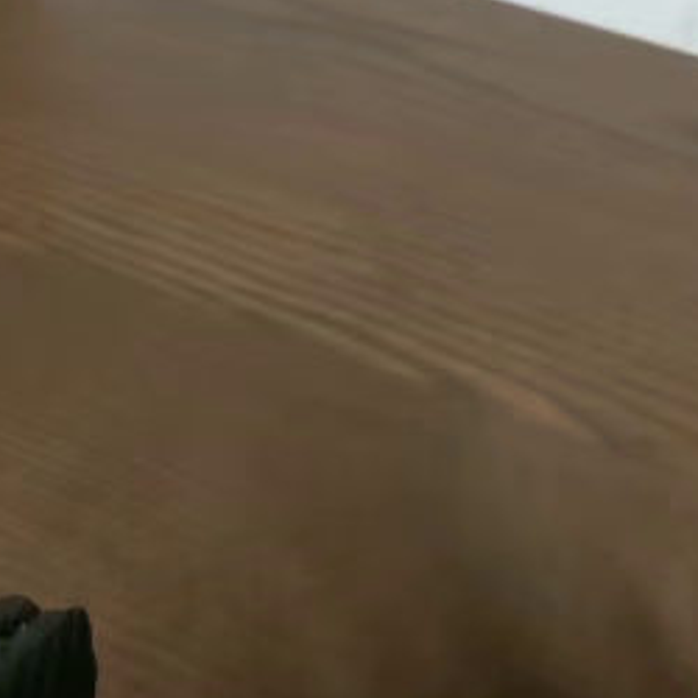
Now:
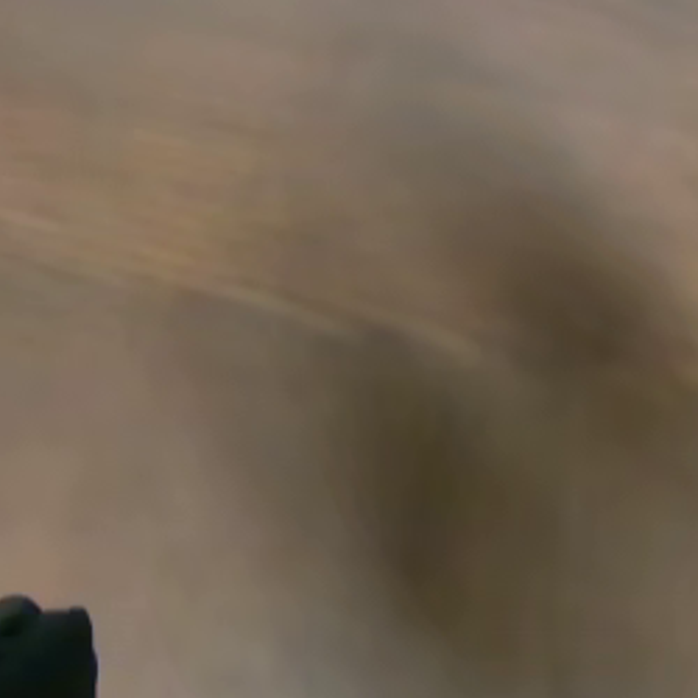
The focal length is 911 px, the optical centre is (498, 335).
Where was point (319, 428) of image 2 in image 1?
[368, 461]
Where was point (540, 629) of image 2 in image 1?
out of view
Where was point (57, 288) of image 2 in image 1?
[102, 284]
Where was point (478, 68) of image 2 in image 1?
[581, 190]
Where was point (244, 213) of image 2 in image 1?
[322, 257]
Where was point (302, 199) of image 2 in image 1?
[387, 257]
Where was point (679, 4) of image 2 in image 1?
out of view
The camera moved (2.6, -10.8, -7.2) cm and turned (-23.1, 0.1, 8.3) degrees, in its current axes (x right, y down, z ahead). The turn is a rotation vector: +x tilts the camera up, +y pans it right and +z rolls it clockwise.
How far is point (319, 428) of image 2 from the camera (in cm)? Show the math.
In image 1: (368, 461)
Lens distortion: small
Without the rotation = (368, 461) rotated by (23.1, -0.1, -8.3) degrees = (356, 107)
Disparity in y = 107 - 428 = -321 px
Pixels from centre = 107 - 335 = -228 px
Depth = (focal length * move down - pixels from centre * move ahead) / disparity = (911 * (-10.8) - (-228) * (-7.2)) / (-321) = (-9838.8 - 1641.6) / (-321) = -11480.4 / (-321) = 35.8 cm
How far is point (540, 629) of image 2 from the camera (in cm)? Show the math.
In image 1: out of view, so can't triangulate
Estimated depth: about 33.0 cm
